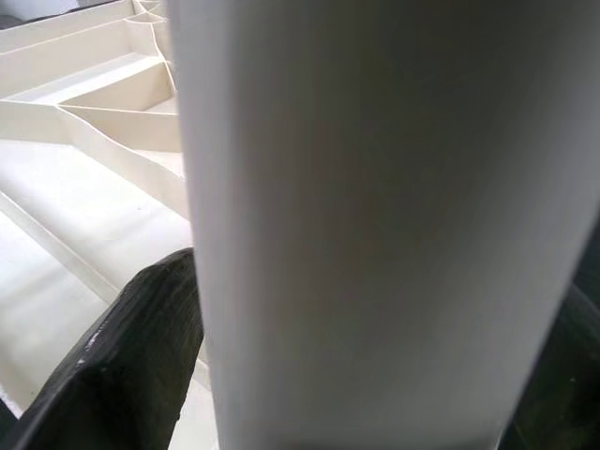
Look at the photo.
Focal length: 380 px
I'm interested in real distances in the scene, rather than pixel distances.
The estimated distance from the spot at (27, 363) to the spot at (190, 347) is 11.9 cm.
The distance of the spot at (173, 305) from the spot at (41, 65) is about 37.8 cm.
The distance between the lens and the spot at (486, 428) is 6.4 cm.
